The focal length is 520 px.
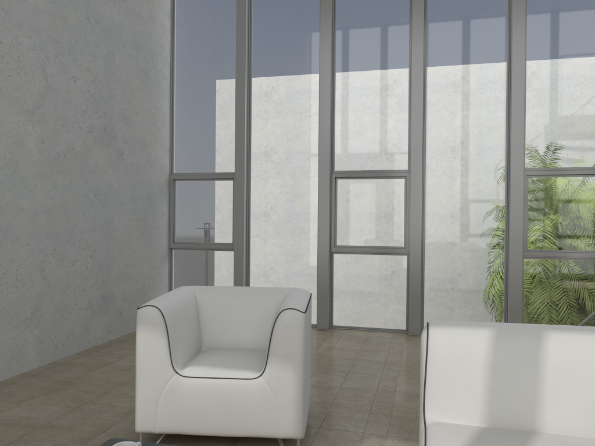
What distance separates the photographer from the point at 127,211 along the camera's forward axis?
4.95 m

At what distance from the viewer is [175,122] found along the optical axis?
577 centimetres

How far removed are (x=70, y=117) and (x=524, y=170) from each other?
4044mm

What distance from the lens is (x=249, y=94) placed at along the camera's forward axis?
5.54 meters

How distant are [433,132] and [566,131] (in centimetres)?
120

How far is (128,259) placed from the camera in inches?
196

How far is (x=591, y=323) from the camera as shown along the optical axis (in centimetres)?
475

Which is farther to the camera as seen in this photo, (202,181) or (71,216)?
(202,181)

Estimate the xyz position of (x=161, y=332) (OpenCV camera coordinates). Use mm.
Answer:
(-648, 521, 2449)

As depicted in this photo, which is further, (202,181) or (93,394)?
(202,181)

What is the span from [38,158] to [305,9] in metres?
3.10

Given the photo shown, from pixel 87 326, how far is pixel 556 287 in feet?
13.9

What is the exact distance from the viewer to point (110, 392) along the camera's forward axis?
10.8ft

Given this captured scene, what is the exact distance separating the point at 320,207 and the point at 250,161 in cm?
94

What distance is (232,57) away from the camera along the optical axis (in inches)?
221

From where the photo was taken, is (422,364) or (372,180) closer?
(422,364)

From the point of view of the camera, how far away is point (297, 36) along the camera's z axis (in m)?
5.42

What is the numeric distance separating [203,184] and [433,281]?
2651 mm

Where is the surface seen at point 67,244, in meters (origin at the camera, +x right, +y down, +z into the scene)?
(-1.84, 0.17, 4.12)

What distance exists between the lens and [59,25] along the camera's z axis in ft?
13.2

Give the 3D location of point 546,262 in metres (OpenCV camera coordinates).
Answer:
(2.34, 0.37, 4.84)

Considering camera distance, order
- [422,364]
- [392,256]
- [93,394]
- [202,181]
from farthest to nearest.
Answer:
[202,181] > [392,256] > [93,394] > [422,364]

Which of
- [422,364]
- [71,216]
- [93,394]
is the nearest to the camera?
[422,364]
